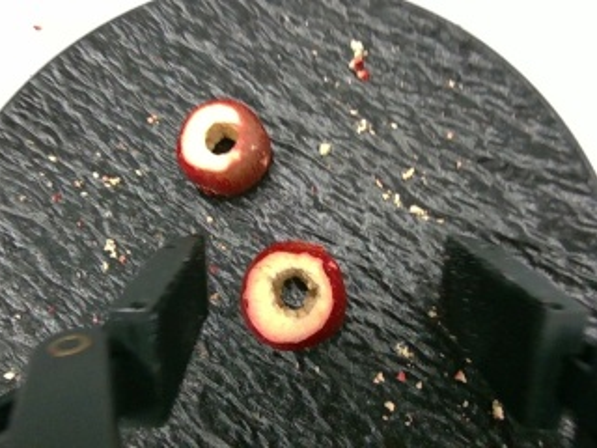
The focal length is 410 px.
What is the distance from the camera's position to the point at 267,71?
0.455 ft

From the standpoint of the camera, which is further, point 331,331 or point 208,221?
point 208,221

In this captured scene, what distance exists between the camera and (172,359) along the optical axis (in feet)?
0.238

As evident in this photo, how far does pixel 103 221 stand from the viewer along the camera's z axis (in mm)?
138

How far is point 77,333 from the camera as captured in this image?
6.5 cm

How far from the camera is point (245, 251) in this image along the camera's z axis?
0.134m

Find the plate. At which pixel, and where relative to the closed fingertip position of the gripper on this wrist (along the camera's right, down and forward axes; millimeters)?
(493, 140), offset (54, -34, 12)

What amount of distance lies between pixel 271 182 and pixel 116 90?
2.52 inches

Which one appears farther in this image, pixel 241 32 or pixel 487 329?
pixel 241 32

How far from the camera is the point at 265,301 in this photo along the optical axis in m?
0.112

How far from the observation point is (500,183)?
0.123m

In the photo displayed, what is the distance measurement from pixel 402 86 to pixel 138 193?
9.6 cm

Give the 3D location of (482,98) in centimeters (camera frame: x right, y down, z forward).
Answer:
(5.7, -3.9, 12.6)

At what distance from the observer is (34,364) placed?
5.8 cm

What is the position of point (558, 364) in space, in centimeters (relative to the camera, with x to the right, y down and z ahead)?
(4.3, 2.3, 6.7)

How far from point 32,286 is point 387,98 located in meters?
0.134

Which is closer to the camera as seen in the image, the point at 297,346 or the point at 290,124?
the point at 297,346
